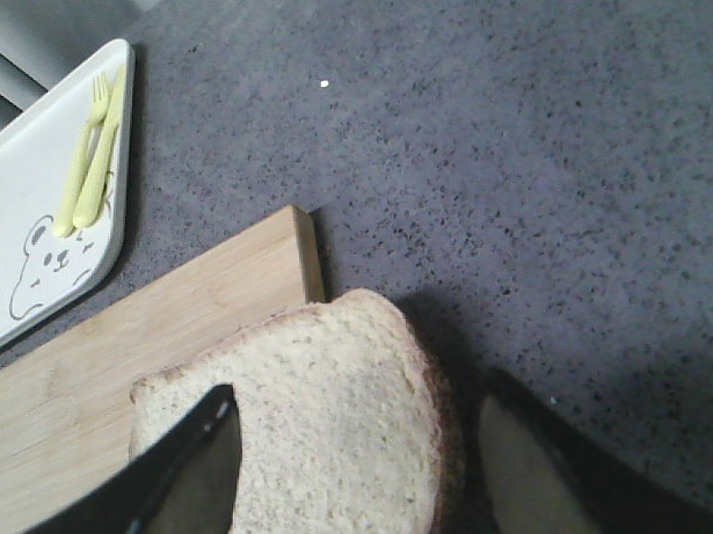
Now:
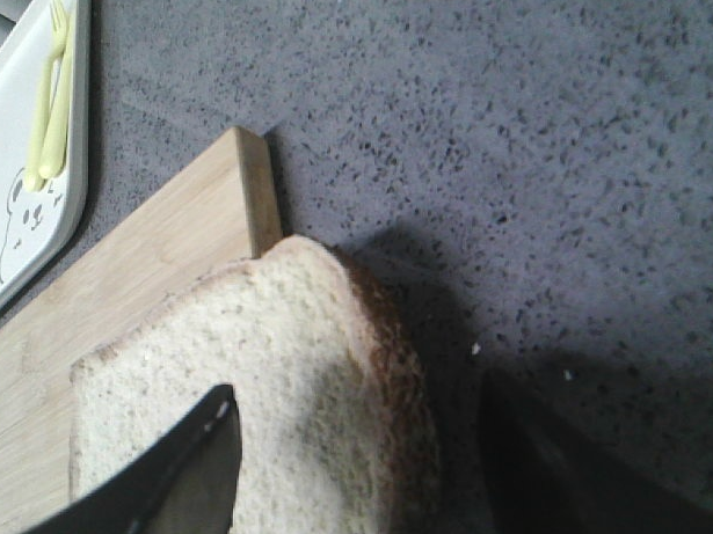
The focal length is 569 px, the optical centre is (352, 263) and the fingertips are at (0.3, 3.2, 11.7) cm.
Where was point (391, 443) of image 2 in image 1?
[438, 432]
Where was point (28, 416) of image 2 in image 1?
[55, 435]
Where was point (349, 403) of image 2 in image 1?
[404, 407]
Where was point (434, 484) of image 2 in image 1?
[462, 467]
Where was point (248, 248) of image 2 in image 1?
[303, 298]
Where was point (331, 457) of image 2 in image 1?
[390, 445]
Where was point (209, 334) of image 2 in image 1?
[280, 358]
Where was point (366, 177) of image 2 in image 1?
[399, 253]
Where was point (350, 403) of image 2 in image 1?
[405, 407]
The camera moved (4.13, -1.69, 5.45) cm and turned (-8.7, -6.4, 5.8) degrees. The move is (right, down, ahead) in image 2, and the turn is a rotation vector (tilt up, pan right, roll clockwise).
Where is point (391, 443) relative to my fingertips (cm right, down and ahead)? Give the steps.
Same point in image 1: (438, 432)
Lens distortion: small
Without the rotation = (438, 432) rotated by (8.7, 6.4, -5.8) degrees = (513, 332)
Shift in x = 513 - 391 = 122 px
Pixels from centre = 513 - 352 = 161 px
Depth = (focal length × move right - pixels from centre × move ahead) / shift = (569 × 4.13 - 161 × 5.45) / 122 = (2349.97 - 877.45) / 122 = 1472.52 / 122 = 12.1 cm
Right of the camera = (x - centre x) × depth / focal length = (391 - 352) × 12.1 / 569 = 0.8 cm
Down from the camera = (y - centre y) × depth / focal length = (443 - 263) × 12.1 / 569 = 3.8 cm
Offset = (right, down, depth) - fingertips = (0.8, 3.8, 12.1) - (0.3, 3.2, 11.7) = (0.5, 0.6, 0.4) cm
Between the fingers? yes
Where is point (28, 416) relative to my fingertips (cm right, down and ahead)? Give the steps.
Same point in image 1: (55, 435)
Lens distortion: small
Without the rotation = (55, 435) rotated by (8.7, 6.4, -5.8) degrees = (153, 362)
Shift in x = 153 - 28 = 125 px
Pixels from centre = 153 - 352 = -199 px
Depth = (focal length × move right - pixels from centre × move ahead) / shift = (569 × 4.13 - (-199) × 5.45) / 125 = (2349.97 - (-1084.55)) / 125 = 3434.52 / 125 = 27.5 cm
Right of the camera ≈ -15.5 cm
Down from the camera ≈ 7.3 cm
Offset = (right, down, depth) - fingertips = (-15.5, 7.3, 27.5) - (0.3, 3.2, 11.7) = (-15.8, 4.1, 15.8) cm
Between the fingers? no
